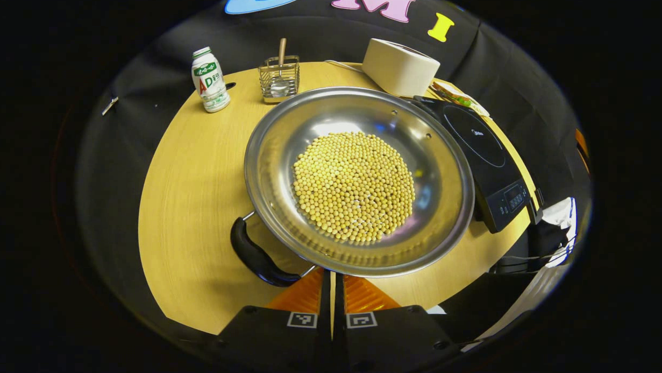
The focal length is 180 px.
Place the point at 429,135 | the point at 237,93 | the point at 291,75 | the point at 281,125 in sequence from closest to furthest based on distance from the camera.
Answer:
the point at 281,125 → the point at 429,135 → the point at 291,75 → the point at 237,93

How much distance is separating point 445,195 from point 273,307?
224mm

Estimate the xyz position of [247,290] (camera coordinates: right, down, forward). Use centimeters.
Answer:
(-10.2, 14.0, 15.5)

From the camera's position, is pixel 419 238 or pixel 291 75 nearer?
pixel 419 238

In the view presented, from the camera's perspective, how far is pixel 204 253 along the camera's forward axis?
0.166m

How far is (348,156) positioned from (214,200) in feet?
0.652

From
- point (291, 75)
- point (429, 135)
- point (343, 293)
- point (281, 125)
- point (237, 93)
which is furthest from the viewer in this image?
point (237, 93)

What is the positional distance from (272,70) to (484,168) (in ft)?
1.429

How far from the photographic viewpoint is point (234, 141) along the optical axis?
0.260 meters

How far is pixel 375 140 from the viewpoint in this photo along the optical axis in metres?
0.243

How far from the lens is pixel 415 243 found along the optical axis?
159 millimetres

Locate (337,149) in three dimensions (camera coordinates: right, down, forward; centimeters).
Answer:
(0.9, -5.6, 22.8)

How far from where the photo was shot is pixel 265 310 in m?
0.063

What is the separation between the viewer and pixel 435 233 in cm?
15.8

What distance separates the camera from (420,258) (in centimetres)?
12.9

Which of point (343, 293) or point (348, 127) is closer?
point (343, 293)

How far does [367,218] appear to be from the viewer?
19.0cm

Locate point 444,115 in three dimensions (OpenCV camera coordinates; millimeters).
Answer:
(235, -170, 278)

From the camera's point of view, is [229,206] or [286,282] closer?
[286,282]

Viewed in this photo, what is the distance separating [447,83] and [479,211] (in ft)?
2.427

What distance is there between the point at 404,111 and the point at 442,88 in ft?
1.342

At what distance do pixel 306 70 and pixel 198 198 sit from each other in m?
0.505

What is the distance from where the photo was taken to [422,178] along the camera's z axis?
0.218m
